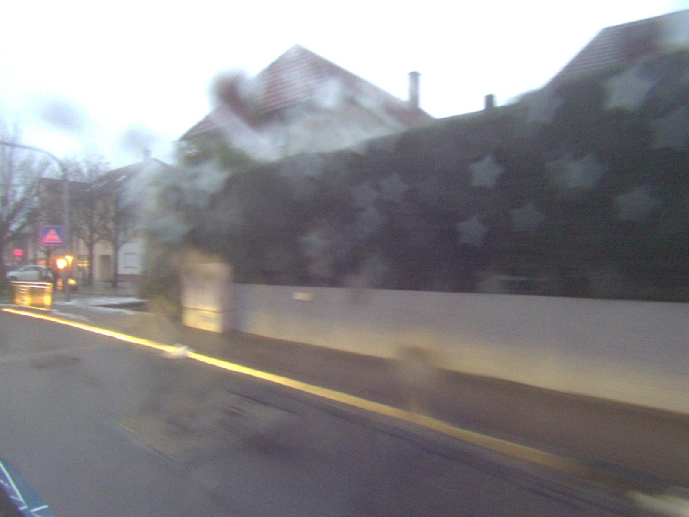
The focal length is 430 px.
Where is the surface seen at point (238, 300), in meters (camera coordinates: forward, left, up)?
(8.78, 2.17, -0.84)

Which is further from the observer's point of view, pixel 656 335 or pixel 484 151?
pixel 484 151

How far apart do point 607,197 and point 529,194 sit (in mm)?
753

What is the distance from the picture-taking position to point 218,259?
924 cm

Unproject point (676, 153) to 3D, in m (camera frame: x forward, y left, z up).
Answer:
(3.66, -2.83, 0.87)

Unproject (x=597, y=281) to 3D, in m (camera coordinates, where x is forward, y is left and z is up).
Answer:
(4.23, -2.49, -0.22)

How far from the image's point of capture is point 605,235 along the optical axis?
4.09 m

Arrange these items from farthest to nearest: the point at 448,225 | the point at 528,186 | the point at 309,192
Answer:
the point at 309,192
the point at 448,225
the point at 528,186

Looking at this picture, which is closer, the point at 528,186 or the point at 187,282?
the point at 528,186

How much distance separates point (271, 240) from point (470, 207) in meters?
3.83

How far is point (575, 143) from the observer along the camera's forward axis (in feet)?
13.6

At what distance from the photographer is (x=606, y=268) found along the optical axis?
13.5 ft

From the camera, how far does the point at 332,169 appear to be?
6593 millimetres

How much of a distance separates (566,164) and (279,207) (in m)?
4.60

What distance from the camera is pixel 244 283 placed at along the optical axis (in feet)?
28.4

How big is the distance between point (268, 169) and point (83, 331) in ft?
22.0

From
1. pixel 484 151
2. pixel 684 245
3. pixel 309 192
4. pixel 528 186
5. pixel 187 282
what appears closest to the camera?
pixel 684 245

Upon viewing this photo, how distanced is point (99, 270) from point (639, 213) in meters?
51.7

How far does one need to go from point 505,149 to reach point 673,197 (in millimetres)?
1596

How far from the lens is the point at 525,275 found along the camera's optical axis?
4815 mm

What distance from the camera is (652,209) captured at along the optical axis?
381cm

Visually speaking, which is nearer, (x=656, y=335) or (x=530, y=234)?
(x=656, y=335)

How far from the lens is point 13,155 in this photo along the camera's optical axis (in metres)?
23.1
